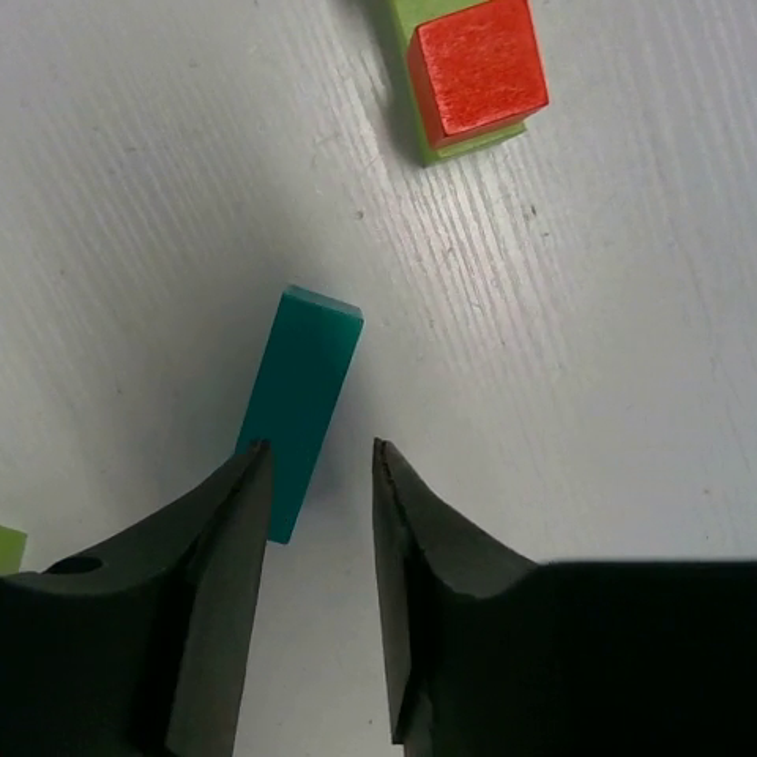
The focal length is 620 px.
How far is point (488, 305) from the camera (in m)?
0.199
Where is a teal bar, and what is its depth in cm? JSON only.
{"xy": [317, 330], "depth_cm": 17.7}
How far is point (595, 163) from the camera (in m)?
0.188
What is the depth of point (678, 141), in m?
0.187
